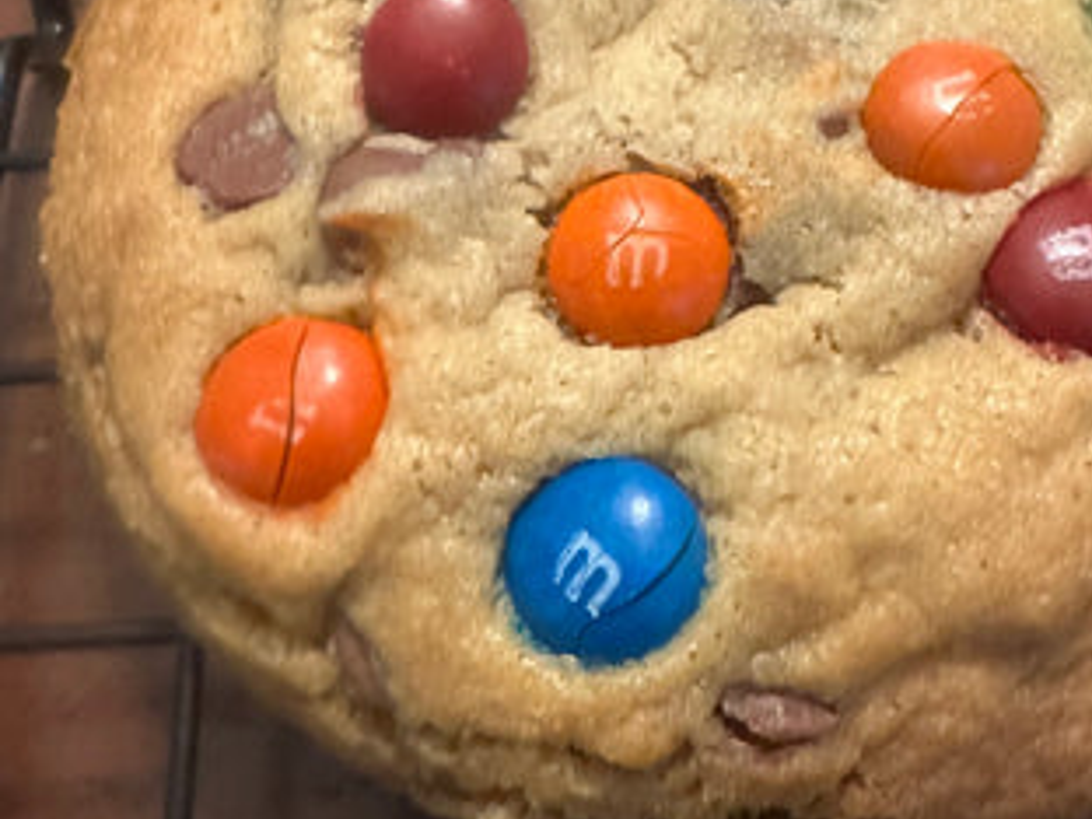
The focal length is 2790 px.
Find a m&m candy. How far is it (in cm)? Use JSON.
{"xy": [607, 561], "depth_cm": 17.8}
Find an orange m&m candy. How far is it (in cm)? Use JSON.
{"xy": [292, 411], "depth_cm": 18.3}
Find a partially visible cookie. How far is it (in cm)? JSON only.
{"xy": [740, 257], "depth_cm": 19.3}
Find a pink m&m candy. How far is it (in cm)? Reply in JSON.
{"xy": [1083, 271], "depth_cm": 18.9}
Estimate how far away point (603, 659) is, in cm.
17.9
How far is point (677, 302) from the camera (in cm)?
18.8
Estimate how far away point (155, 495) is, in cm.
18.6
